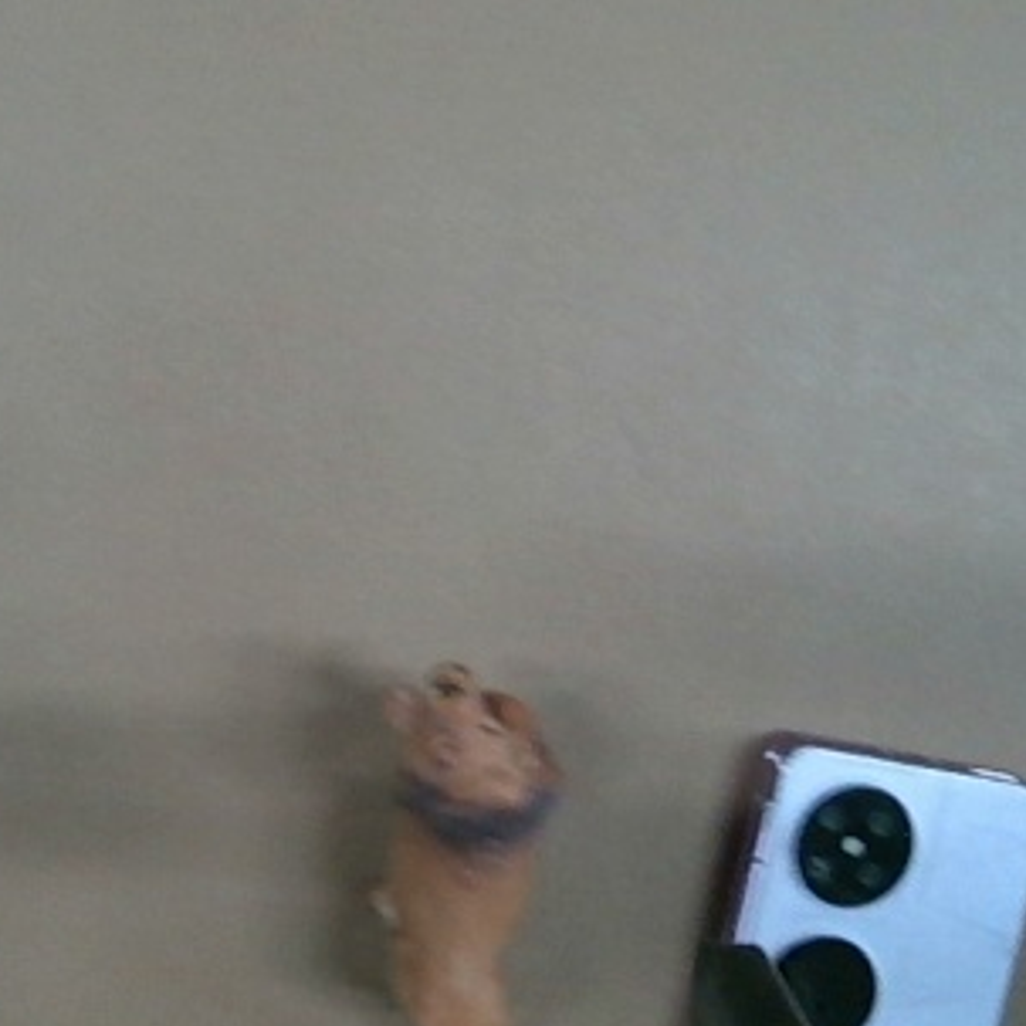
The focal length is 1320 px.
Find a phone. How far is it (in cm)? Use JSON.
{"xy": [882, 875], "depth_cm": 32.7}
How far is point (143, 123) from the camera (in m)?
0.31
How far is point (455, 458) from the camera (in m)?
0.32
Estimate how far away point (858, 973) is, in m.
0.33
